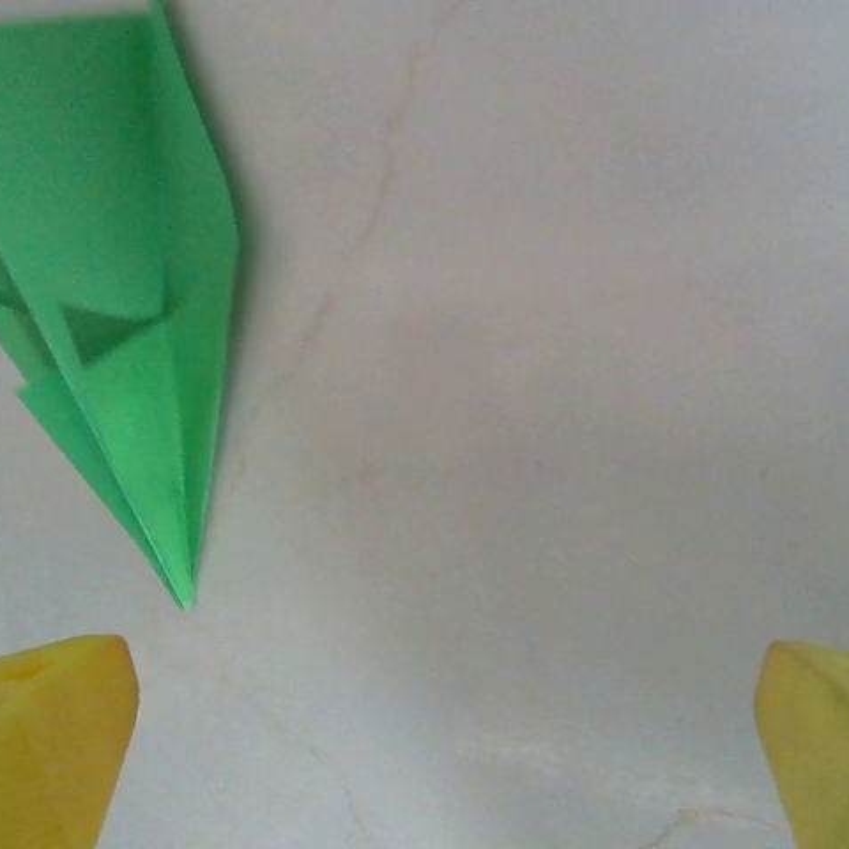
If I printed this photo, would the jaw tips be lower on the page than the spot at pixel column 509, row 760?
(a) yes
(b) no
(b)

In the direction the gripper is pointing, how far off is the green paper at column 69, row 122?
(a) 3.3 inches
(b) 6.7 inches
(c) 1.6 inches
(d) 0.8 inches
(b)

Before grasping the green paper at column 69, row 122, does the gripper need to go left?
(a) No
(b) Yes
(b)

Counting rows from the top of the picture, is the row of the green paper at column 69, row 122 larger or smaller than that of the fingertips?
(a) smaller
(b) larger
(a)

